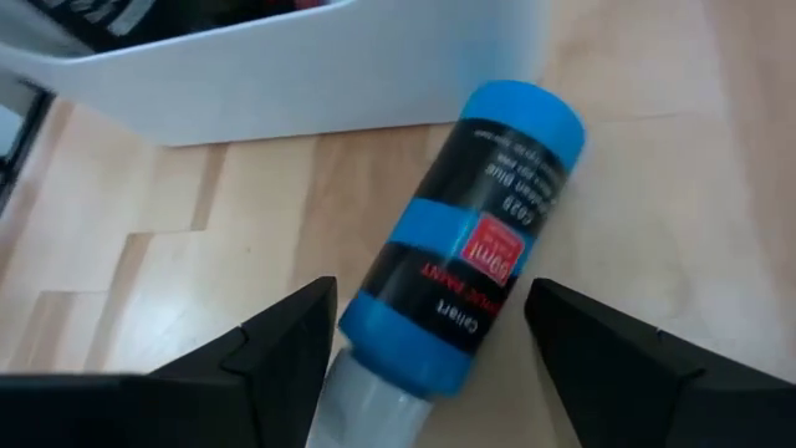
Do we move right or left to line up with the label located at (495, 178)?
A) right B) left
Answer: A)
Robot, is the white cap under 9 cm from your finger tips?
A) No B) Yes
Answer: B)
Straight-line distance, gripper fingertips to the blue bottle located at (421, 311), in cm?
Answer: 1.9 cm.
